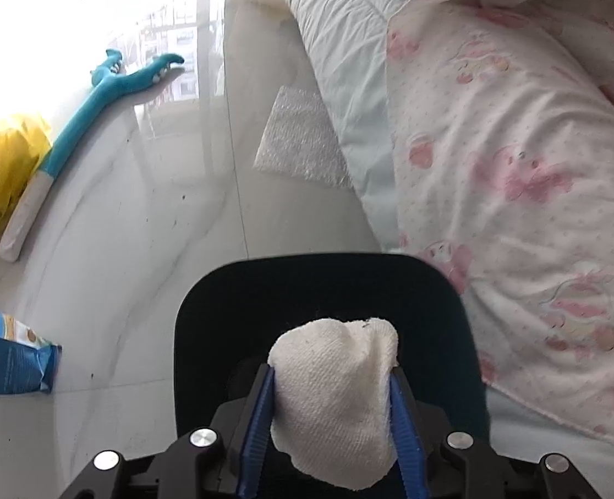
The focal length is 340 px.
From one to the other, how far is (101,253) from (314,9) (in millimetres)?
557

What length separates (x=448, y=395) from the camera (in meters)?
0.26

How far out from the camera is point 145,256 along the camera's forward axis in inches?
20.45

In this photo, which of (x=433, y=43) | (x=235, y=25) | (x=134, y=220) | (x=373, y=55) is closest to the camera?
(x=433, y=43)

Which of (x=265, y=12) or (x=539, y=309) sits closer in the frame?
(x=539, y=309)

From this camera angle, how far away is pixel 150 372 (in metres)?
0.44

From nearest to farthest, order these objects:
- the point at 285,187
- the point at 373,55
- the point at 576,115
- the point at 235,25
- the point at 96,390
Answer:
the point at 576,115 → the point at 373,55 → the point at 96,390 → the point at 285,187 → the point at 235,25

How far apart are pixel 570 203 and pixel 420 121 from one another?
152 millimetres

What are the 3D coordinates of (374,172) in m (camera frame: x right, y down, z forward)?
(0.074, -0.087, 0.365)

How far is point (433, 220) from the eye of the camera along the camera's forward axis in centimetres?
27.4

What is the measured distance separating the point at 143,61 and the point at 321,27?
1.942ft

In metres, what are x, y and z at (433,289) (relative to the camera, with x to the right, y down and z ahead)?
(0.103, 0.031, 0.260)

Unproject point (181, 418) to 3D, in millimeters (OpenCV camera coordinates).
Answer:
(-80, 102, 181)

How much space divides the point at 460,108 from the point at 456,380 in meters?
0.22

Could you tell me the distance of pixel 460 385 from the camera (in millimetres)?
244

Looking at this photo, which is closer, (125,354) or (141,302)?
(125,354)

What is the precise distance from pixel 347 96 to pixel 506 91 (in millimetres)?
235

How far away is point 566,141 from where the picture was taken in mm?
168

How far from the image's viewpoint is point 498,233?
0.21 m

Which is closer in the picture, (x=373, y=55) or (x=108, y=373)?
(x=373, y=55)

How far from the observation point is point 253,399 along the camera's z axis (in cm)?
9.4

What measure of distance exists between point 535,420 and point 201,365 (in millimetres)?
230

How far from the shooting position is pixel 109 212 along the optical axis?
0.54 m
